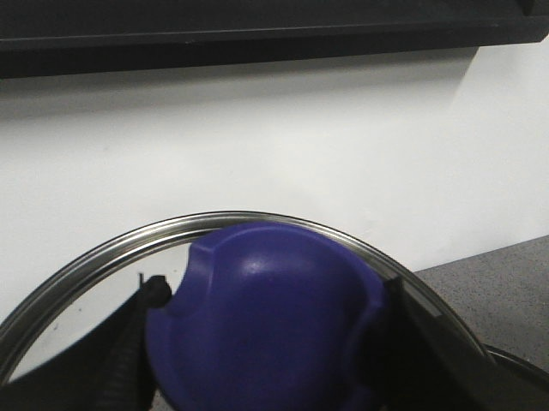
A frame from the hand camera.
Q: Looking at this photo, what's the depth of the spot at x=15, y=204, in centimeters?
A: Approx. 32.9 centimeters
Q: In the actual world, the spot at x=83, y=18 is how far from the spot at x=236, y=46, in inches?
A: Approx. 3.5 inches
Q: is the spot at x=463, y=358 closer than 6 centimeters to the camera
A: No
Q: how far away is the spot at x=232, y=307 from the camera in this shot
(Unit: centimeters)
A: Approx. 10.8 centimeters
